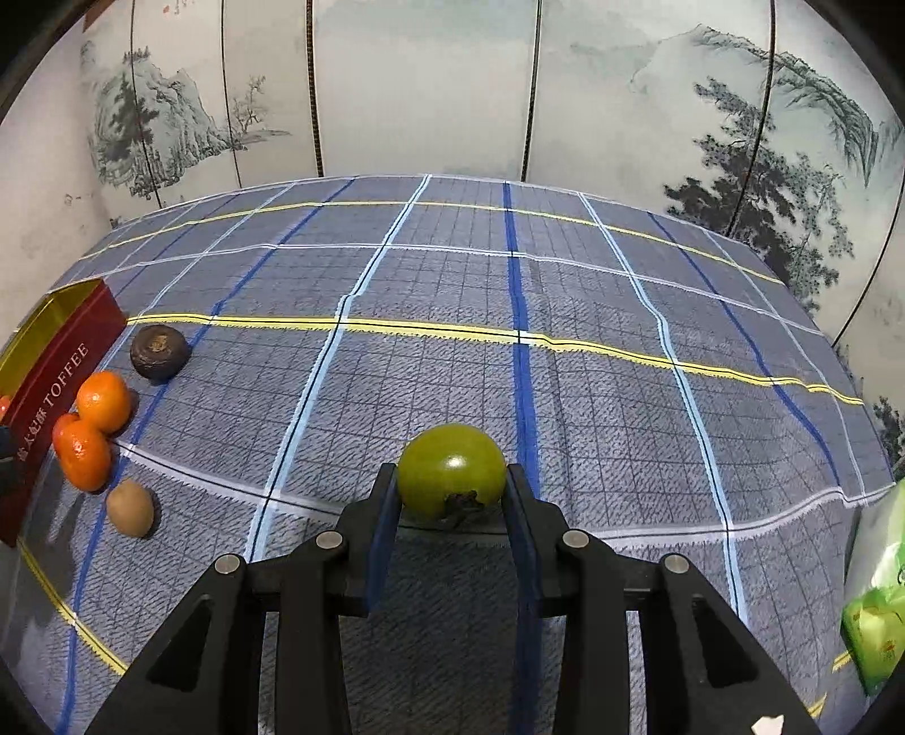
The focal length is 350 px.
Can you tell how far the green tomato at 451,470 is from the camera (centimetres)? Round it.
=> 10 cm
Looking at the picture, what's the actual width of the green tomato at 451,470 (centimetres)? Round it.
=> 3 cm
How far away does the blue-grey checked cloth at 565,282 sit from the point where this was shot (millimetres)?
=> 236 mm
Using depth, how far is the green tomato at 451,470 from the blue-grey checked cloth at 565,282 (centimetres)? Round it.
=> 19 cm
